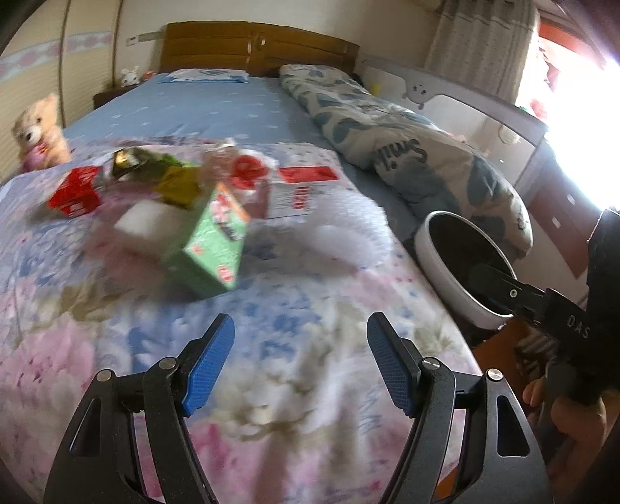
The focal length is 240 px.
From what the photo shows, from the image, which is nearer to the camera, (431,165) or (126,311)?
(126,311)

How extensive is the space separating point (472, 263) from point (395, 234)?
6.48 inches

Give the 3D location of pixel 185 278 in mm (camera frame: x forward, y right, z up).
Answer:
(154, -79, -16)

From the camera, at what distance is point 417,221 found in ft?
1.594

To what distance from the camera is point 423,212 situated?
18.75 inches

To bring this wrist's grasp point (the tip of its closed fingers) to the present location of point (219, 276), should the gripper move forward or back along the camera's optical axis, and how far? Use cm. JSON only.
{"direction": "forward", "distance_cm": 2.9}

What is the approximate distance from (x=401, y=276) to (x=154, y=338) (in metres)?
0.235

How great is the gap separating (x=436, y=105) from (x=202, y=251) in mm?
1395

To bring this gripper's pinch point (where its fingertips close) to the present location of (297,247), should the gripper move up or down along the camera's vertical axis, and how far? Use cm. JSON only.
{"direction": "up", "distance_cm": 4.2}

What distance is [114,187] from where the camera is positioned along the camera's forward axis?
24.3 centimetres

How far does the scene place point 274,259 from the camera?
8.57 inches

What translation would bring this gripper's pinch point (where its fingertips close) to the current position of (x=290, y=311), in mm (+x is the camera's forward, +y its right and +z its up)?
(53, -6, -10)

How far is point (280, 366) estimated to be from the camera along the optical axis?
0.496ft

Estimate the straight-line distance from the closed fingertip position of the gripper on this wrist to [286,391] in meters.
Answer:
0.056

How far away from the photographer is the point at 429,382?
6.3cm

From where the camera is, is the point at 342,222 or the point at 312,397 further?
the point at 342,222

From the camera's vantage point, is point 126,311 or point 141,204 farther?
point 141,204

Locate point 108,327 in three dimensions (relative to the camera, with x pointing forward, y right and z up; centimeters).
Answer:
(13.3, -14.4, -5.5)

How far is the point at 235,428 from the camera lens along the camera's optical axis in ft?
0.376

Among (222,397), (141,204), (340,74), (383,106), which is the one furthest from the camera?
(340,74)

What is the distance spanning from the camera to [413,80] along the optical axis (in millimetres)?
1082

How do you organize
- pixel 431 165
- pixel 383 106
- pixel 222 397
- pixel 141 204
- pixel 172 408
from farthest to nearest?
pixel 383 106
pixel 431 165
pixel 141 204
pixel 222 397
pixel 172 408

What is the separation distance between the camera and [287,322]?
0.176m

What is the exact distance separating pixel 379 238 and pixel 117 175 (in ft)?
0.994

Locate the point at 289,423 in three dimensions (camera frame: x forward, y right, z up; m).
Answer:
(0.124, -0.006, -0.106)

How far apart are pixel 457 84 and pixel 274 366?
138.9cm

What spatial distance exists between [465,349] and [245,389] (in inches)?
8.19
